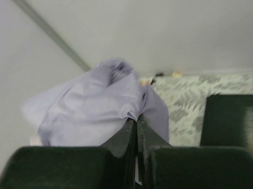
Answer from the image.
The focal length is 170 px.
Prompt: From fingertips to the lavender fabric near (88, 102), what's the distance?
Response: roughly 54 millimeters

